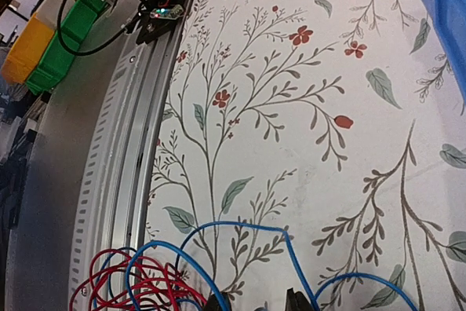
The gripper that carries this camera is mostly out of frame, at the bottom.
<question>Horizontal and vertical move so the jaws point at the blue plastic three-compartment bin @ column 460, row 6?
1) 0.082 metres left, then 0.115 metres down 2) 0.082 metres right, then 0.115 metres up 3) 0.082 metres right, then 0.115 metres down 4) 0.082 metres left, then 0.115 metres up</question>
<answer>2</answer>
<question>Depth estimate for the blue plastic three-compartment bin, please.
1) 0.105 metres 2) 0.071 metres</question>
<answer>2</answer>
